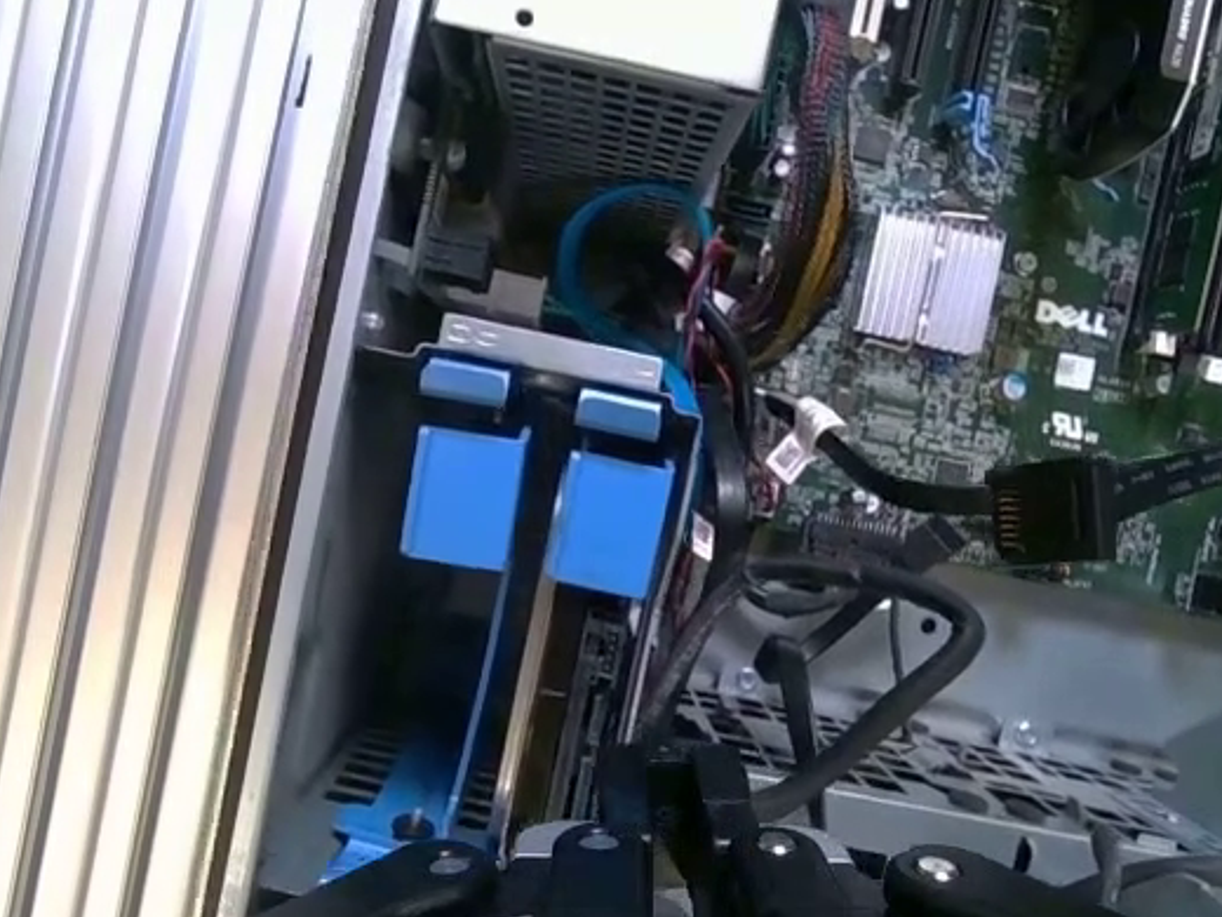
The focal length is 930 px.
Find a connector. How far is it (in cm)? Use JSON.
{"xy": [1051, 506], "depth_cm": 12.1}
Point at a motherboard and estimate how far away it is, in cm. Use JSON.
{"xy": [1115, 353], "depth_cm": 32.0}
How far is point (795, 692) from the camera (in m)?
0.250
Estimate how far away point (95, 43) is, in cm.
32.5
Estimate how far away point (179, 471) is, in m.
0.334
